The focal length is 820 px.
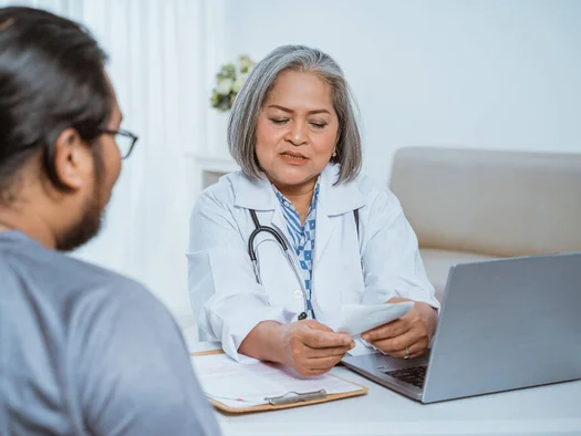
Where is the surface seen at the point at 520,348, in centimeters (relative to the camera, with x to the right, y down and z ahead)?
(38, 22, 138)

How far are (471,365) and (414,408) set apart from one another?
12 centimetres

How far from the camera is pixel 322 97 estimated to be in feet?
6.33

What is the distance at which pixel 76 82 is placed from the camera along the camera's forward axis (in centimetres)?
79

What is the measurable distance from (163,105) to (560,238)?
84.6 inches

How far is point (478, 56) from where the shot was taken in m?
4.17

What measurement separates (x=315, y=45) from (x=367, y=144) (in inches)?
23.7

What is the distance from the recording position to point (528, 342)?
138cm

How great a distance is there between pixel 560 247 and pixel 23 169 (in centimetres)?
310

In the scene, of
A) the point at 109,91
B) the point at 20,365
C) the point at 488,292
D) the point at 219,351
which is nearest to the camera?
the point at 20,365

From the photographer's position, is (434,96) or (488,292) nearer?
(488,292)

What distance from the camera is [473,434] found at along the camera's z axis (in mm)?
1246

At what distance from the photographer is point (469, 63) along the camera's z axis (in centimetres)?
419

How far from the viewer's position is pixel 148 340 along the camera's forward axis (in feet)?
2.39

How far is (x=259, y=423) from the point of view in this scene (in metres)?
1.22

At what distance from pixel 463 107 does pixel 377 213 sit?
2381 millimetres

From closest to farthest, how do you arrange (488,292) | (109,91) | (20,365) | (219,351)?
(20,365), (109,91), (488,292), (219,351)

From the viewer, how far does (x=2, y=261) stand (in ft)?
2.44

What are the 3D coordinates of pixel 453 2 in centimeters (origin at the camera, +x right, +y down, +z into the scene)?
(83, -110, 420)

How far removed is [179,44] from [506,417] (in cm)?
350

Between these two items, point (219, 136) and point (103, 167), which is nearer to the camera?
point (103, 167)

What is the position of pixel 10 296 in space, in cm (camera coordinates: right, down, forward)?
(-25, 7, 73)

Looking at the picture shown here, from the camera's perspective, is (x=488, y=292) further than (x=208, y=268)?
No
